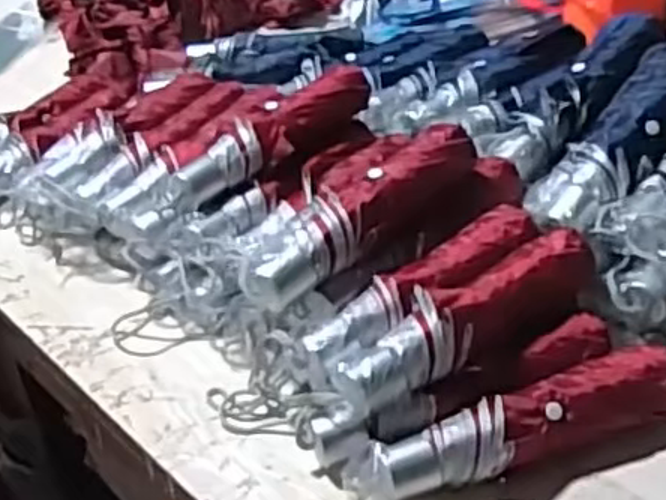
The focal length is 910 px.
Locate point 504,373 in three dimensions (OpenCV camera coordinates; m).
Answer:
(0.130, 0.093, 0.695)

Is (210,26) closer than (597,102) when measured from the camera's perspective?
No

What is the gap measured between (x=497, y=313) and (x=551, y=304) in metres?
0.06

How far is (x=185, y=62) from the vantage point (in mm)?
1194

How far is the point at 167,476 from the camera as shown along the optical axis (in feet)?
2.25

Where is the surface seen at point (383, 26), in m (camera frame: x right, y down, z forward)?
(0.066, -0.297, 1.211)

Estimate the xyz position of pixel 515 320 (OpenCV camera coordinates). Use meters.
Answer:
(0.139, 0.054, 0.701)

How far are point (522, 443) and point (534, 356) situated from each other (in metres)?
0.08

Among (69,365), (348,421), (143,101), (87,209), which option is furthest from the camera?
(143,101)

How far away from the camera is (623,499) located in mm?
644

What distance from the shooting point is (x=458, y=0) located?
125.6 cm

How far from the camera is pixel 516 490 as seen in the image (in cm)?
65.0

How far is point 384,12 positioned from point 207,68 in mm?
275

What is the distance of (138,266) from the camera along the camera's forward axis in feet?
2.68

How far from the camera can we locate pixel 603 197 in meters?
0.77

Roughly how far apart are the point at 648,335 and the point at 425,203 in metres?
0.21

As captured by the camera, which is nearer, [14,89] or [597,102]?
[597,102]

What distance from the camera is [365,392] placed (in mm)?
643

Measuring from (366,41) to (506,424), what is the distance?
0.67 metres

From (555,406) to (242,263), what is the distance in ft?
0.85

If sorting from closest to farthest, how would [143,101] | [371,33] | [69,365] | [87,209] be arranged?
[69,365], [87,209], [143,101], [371,33]

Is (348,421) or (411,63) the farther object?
(411,63)

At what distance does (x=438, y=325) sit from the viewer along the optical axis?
66.8cm
